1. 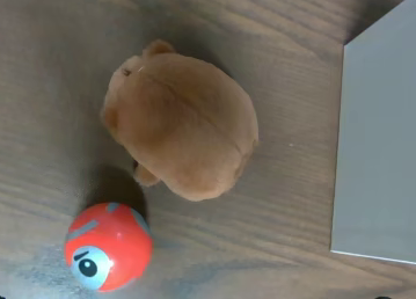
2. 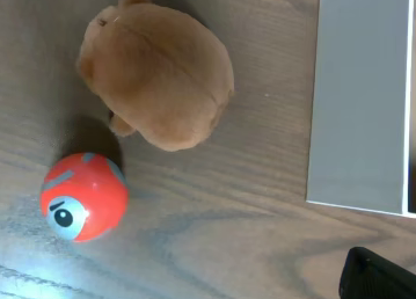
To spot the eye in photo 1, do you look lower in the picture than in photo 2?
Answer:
Yes
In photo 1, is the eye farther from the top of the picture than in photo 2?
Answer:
Yes
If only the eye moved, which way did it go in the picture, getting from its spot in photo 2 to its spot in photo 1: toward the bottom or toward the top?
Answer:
Toward the bottom
